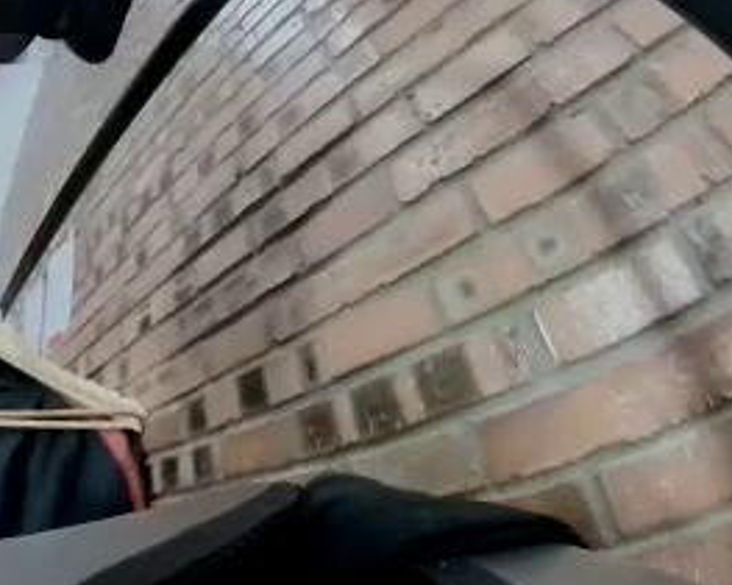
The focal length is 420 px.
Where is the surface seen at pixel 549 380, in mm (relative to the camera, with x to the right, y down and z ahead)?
(134, 65, 300)

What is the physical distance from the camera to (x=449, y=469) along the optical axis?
32.7 centimetres

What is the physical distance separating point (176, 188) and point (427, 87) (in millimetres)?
474

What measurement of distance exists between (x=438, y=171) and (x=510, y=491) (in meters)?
0.278

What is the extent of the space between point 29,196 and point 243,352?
1.791 m

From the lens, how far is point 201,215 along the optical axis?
0.604 m

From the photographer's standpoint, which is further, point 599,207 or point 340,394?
point 340,394

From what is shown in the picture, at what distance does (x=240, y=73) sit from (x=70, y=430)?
0.633 m

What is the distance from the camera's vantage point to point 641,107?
0.292m

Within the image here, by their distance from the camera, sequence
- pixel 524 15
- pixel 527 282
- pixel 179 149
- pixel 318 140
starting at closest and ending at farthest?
pixel 527 282
pixel 524 15
pixel 318 140
pixel 179 149

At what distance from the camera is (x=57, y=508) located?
45.1 centimetres

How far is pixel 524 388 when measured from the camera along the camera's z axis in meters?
0.310

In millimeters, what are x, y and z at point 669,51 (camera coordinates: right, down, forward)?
(255, -189, 281)

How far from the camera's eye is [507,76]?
0.362 meters

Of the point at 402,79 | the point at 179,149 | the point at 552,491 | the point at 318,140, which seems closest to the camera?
the point at 552,491

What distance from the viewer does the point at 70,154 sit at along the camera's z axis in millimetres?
1212

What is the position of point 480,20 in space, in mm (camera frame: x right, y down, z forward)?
(127, -280, 389)

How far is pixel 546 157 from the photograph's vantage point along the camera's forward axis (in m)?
0.331

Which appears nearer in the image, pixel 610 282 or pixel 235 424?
pixel 610 282

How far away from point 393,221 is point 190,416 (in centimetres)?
36.7

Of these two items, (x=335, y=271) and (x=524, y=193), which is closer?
(x=524, y=193)

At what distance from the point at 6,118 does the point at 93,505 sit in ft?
10.683

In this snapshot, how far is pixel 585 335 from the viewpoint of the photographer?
0.961ft
